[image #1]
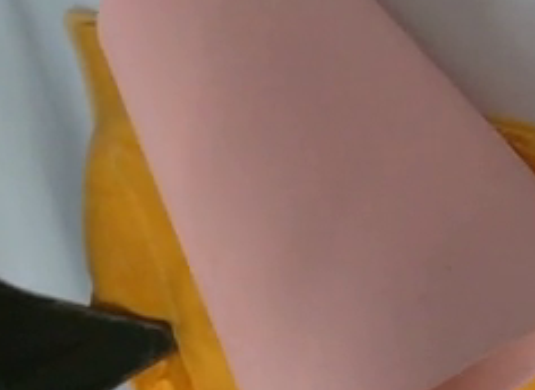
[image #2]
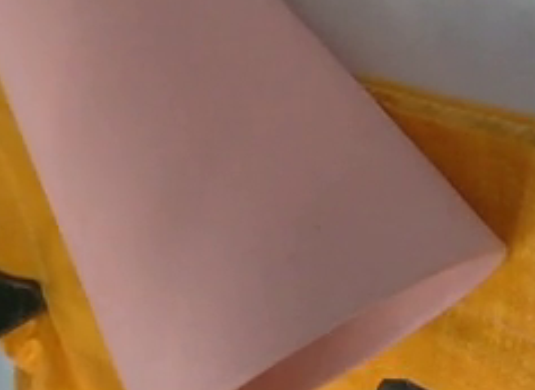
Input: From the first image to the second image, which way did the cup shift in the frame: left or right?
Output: left
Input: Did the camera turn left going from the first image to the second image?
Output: no
